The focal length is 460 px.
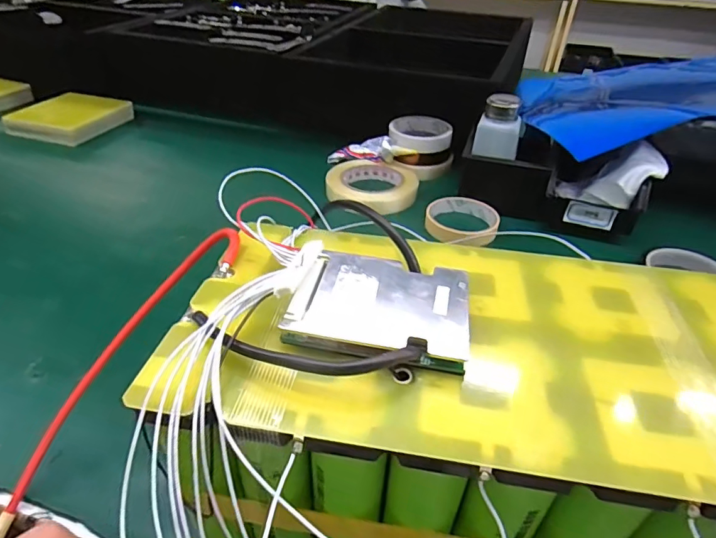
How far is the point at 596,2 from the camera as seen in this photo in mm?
2301

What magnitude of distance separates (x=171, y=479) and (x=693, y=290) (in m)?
0.260

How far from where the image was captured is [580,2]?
2.276 meters

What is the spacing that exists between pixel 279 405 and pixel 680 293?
0.210 meters

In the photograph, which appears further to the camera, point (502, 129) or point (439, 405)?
point (502, 129)

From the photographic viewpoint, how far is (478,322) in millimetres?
216

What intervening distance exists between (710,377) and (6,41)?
47.99 inches

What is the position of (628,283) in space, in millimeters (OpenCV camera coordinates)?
(144, 8, 243)

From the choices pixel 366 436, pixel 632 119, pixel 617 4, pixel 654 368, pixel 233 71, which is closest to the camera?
pixel 366 436

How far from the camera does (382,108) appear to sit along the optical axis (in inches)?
31.98

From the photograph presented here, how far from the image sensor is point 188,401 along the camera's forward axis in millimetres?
175

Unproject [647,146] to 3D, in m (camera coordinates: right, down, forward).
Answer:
(0.345, -0.146, 0.545)

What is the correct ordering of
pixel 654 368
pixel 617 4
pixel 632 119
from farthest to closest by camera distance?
pixel 617 4 → pixel 632 119 → pixel 654 368

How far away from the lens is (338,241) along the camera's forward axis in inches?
10.59

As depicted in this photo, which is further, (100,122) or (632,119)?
(100,122)

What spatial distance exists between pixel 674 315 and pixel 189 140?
82.1cm

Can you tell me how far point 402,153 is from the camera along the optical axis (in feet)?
2.067

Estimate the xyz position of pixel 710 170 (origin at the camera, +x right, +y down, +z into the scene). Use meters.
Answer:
(0.493, -0.139, 0.640)

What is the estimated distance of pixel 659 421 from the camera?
6.95 inches

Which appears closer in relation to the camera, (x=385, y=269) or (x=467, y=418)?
(x=467, y=418)

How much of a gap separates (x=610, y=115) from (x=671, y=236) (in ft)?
0.807

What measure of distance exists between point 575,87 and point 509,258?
0.507 m

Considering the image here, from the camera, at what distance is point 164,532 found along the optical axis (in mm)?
164
